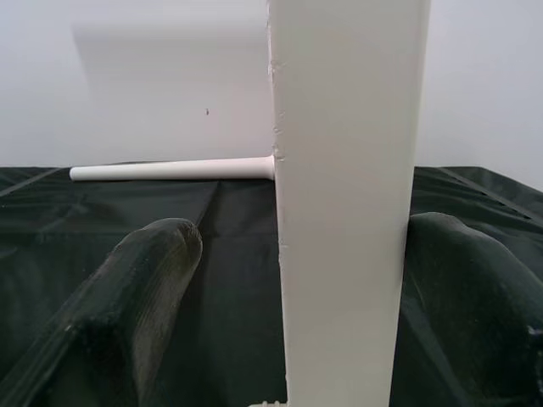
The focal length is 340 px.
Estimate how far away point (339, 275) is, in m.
0.094
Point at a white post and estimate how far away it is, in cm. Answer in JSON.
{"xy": [348, 57], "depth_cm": 7.5}
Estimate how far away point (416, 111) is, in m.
0.081
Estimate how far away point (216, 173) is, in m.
0.566
